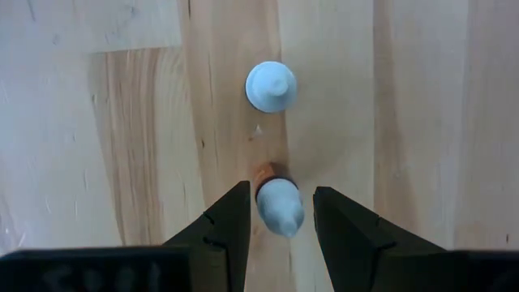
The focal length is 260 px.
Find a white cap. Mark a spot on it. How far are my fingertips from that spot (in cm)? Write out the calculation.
Where the fingertips would meet: pixel (286, 194), depth: about 11.0 cm
White cap: pixel (271, 83), depth: about 7.7 cm
Forward = object depth - fingertip depth = 7.7 - 11.0 = -3.3 cm
Right of the fingertips: about -0.7 cm
Down from the fingertips: about -3.8 cm
Total distance = sqrt(forward^2 + right^2 + down^2) = sqrt((-3.3)^2 + (-0.7)^2 + (-3.8)^2) = 5.1 cm
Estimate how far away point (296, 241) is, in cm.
13.8
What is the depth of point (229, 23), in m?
0.115
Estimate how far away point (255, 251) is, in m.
0.137
